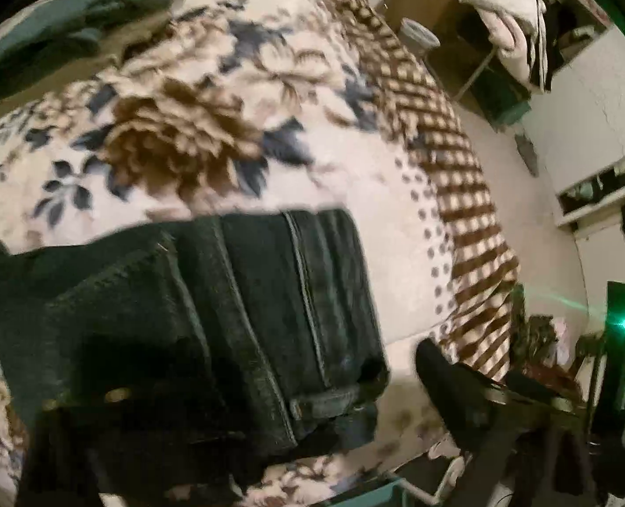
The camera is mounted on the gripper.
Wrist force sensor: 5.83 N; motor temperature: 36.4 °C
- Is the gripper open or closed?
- It is open.
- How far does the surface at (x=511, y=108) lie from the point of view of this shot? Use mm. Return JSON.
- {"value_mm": 1285}
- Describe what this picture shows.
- A folded pair of dark jeans lies on a bed with a floral cover that has a checked border, in a cluttered room.
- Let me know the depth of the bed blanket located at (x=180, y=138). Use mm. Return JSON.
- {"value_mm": 217}
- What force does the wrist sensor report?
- The wrist force sensor reports 5.83 N.
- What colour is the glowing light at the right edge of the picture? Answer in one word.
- Green
